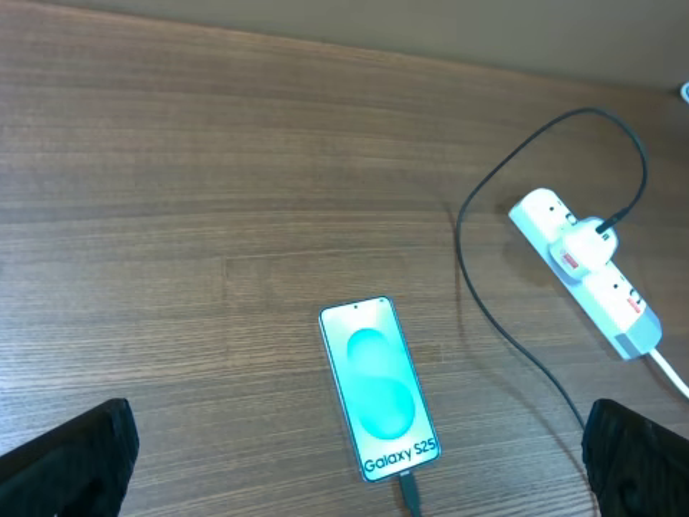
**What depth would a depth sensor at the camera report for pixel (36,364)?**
343 millimetres

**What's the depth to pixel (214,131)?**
467 millimetres

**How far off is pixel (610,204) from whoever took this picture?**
581 millimetres

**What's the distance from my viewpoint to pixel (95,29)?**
481 millimetres

